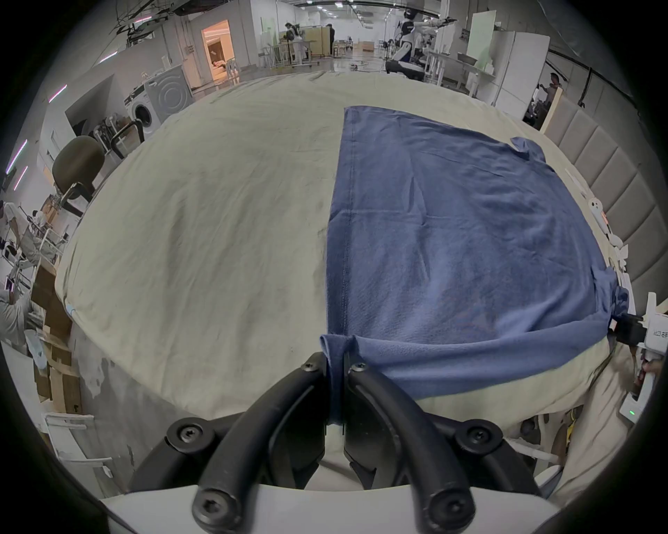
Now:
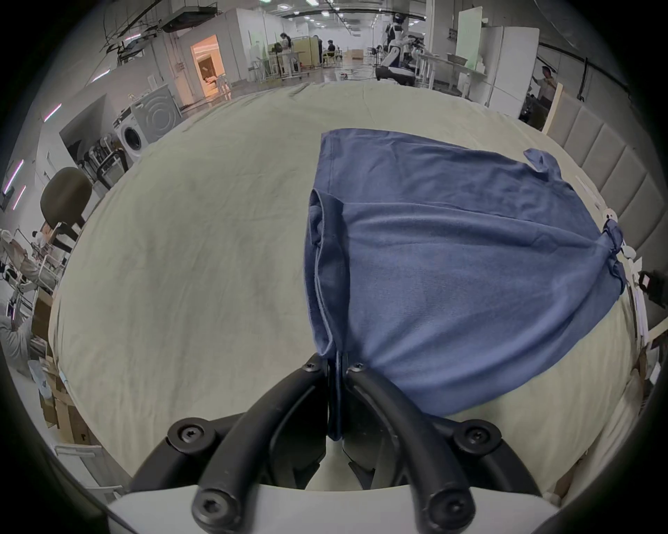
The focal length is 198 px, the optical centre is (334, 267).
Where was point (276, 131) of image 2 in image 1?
[306, 104]
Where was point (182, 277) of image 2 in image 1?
[239, 183]
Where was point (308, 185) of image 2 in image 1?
[337, 136]
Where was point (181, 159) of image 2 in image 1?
[218, 120]
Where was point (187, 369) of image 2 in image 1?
[241, 235]
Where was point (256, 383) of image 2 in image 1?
[304, 234]
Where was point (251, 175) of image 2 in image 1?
[291, 129]
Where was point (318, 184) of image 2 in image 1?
[345, 136]
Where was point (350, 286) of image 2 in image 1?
[369, 184]
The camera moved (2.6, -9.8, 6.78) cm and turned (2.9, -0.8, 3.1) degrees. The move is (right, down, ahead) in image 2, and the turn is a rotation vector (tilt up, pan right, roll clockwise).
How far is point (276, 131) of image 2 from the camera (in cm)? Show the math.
In image 1: (306, 104)
Lens distortion: too large to triangulate
Depth ≈ 29.0 cm
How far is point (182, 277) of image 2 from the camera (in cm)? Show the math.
In image 1: (239, 183)
Lens distortion: too large to triangulate
Depth ≈ 15.4 cm
